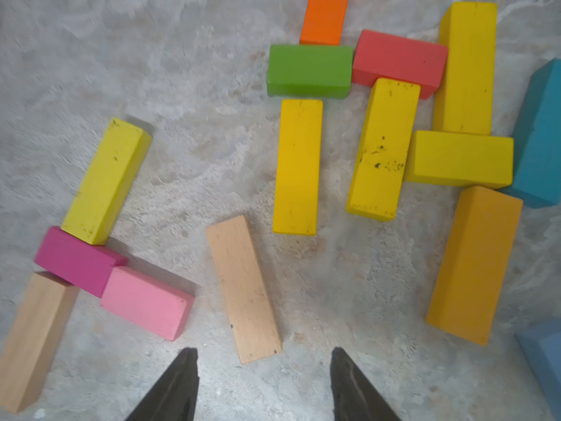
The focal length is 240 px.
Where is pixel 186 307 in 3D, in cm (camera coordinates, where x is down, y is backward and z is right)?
(6.4, -16.0, -6.7)

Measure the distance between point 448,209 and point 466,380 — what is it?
107 millimetres

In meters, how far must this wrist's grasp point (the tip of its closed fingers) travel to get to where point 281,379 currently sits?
0.09

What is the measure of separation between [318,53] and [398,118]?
2.88 inches

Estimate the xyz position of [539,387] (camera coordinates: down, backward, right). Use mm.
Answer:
(108, -164, 168)

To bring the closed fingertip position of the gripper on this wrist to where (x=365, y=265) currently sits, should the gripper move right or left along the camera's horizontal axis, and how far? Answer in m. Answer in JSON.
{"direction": "right", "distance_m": 0.068}

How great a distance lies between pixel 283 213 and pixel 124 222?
129 mm

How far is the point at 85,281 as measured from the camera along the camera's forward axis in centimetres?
16.0

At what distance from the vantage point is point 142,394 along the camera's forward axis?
0.16 meters

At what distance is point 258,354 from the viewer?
15.3 centimetres

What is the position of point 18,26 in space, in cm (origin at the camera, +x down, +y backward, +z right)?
(-16.3, -21.2, -25.0)

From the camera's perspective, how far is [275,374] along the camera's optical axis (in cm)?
16.4

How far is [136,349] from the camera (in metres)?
0.17

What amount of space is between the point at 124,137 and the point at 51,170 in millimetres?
80

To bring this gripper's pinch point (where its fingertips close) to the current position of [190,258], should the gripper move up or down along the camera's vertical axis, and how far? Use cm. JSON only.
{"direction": "up", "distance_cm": 2.0}

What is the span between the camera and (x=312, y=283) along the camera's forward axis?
0.17m

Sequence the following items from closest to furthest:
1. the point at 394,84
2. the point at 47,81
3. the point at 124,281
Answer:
1. the point at 124,281
2. the point at 394,84
3. the point at 47,81

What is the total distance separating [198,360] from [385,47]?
255 mm

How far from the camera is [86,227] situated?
0.547 ft

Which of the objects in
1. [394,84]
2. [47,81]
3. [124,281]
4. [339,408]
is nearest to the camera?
[339,408]

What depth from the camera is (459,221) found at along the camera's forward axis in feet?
0.57

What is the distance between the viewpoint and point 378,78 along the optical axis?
0.18 meters

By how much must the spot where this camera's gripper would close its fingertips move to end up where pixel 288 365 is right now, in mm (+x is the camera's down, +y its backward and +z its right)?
(48, -73, 13)

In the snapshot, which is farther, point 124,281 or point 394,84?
point 394,84

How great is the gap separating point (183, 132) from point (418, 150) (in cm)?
17.7

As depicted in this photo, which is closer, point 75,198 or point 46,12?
point 75,198

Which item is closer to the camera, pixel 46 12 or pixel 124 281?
pixel 124 281
